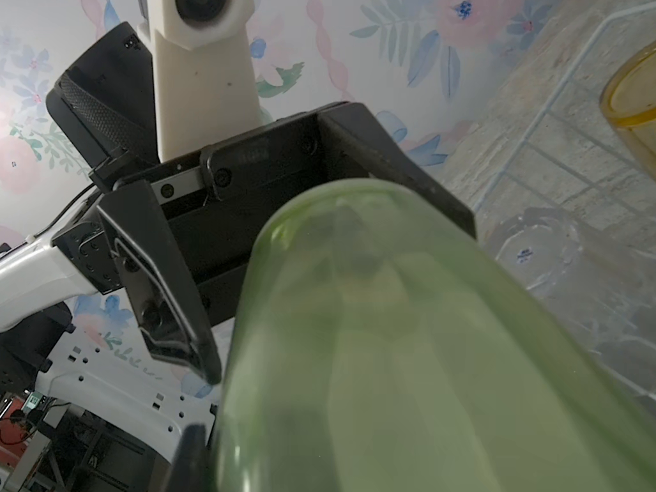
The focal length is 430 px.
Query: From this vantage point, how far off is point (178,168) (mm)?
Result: 174 millimetres
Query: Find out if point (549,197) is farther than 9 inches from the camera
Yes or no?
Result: yes
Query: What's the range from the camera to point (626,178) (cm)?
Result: 43.8 centimetres
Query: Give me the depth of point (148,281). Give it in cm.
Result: 14.3 centimetres
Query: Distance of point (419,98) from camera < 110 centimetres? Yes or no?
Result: yes
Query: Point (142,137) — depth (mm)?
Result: 217 millimetres
